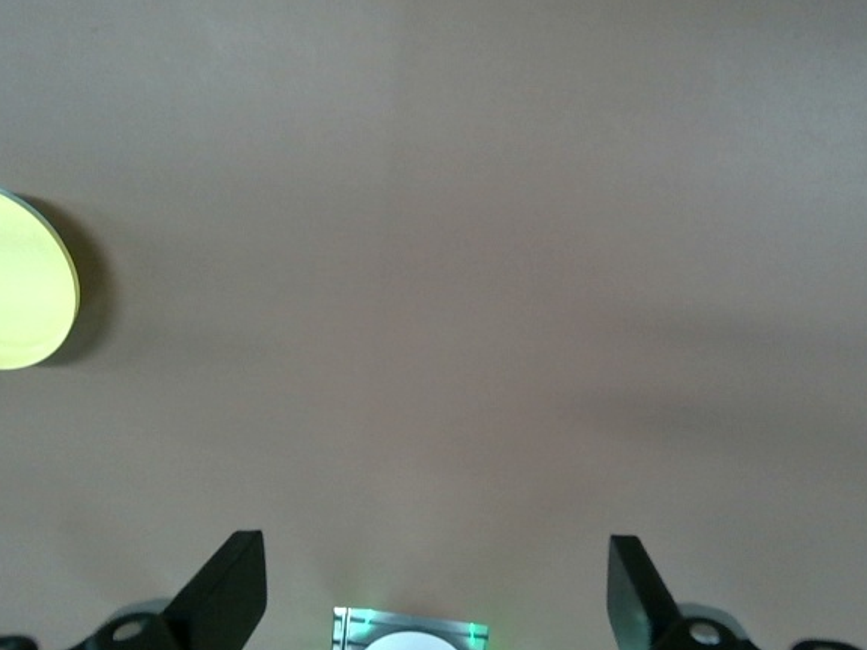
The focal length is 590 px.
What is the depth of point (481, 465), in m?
0.66
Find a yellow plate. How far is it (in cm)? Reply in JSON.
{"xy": [23, 297], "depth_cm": 60.3}
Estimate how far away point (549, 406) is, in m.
0.64
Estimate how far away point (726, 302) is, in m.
0.60
